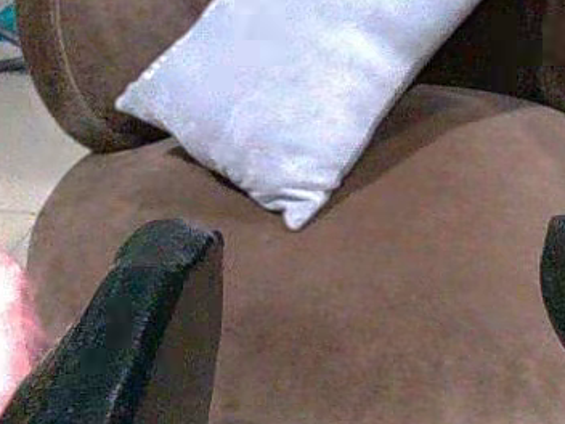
**Which is closer: point x=411, y=28, point x=453, y=342?
Options: point x=453, y=342 | point x=411, y=28**
point x=453, y=342

**How far does point x=411, y=28 sit from point x=453, y=342?
Options: 15.1 cm | 30.2 cm | 7.5 cm**
30.2 cm

**Identify whichever of point x=365, y=216 and point x=416, y=322 lies farther from the camera.
Options: point x=365, y=216 | point x=416, y=322**
point x=365, y=216

**What's the camera depth reading for point x=536, y=90?
Options: 72.7 cm | 152.6 cm**
72.7 cm

